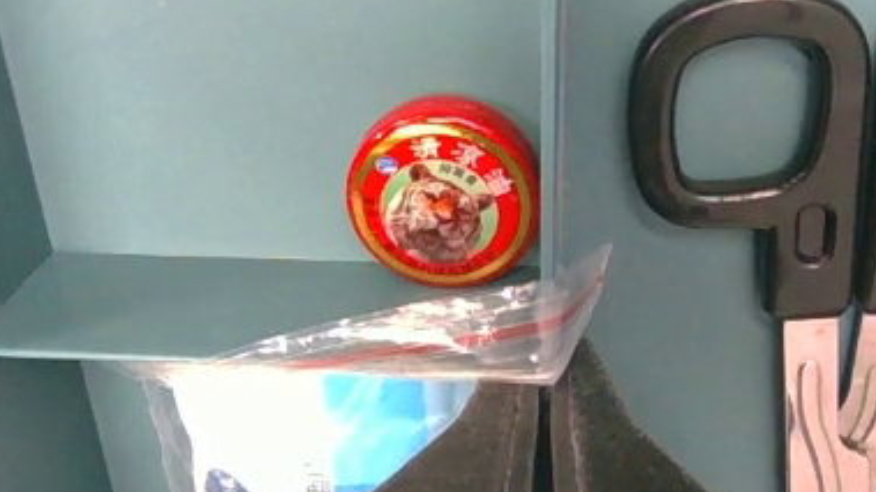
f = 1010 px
Suppose the picture is rotated 270 degrees counterclockwise. Is the scissors then in the top or bottom half? bottom
If air were blown at the scissors from the outside inward toward the photo's middle, which way would the scissors be pushed, left or right? left
